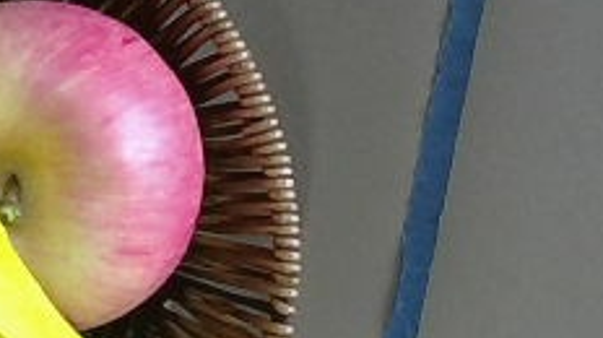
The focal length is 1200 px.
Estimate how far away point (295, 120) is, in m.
0.35
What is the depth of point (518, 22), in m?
0.35
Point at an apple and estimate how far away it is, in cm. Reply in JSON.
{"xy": [68, 118], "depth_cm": 26.6}
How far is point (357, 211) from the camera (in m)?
0.35
